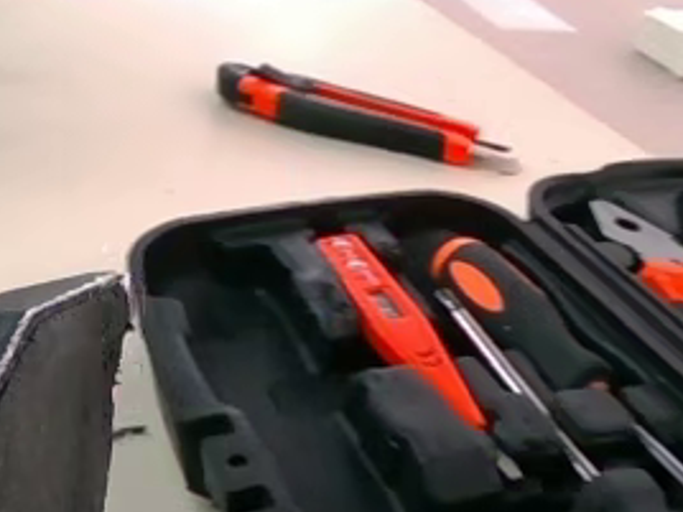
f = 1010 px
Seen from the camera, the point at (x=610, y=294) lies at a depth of 32.1 cm.
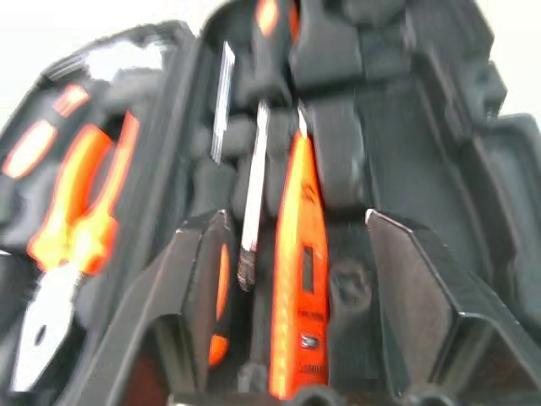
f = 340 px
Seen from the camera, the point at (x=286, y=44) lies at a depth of 18.0 cm.
